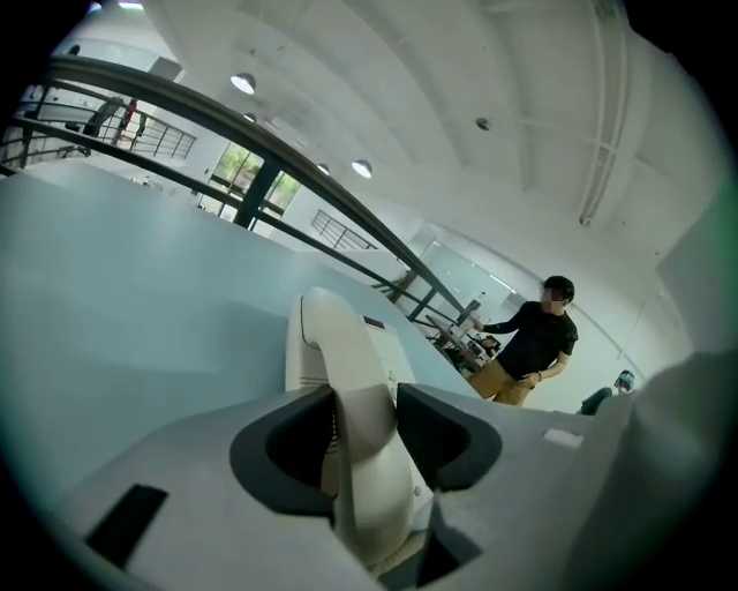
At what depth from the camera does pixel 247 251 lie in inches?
13.76

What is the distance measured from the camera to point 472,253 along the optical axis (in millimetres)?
4290

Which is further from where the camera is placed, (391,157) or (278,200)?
(278,200)

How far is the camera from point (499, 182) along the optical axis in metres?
2.63

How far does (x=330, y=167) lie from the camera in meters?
5.41

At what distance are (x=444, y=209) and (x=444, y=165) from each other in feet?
4.29

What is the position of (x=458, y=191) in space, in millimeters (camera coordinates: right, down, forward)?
(1963, -2287, 3204)

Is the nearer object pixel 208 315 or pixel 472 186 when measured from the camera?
pixel 208 315

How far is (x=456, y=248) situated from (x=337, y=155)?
528.1 cm

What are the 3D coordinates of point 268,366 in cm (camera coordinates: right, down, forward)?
(-10.8, 7.6, 16.6)

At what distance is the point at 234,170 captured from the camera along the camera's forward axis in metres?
4.59

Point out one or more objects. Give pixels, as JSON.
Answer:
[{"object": "handset", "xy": [353, 371]}]

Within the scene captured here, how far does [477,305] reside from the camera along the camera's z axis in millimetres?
2670

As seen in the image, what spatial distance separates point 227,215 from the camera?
16.928 feet

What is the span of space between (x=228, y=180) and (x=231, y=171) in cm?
36.7

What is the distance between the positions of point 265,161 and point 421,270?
105.6 cm

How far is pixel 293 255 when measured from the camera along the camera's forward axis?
1.710 ft

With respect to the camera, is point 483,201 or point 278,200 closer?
point 483,201
